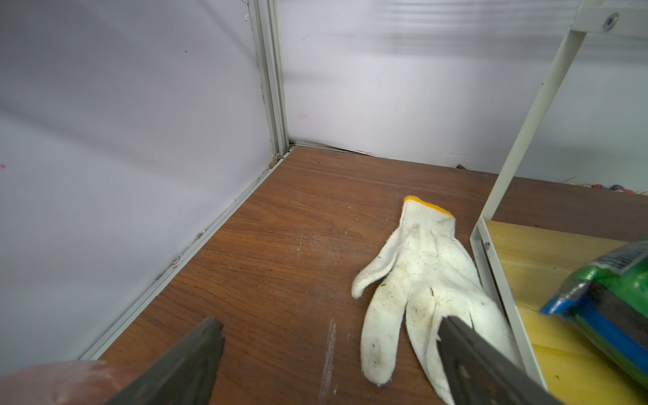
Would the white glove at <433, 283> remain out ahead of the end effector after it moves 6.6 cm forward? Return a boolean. true
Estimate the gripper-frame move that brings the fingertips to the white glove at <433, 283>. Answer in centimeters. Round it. right by 10 cm, then down by 7 cm, then forward by 9 cm
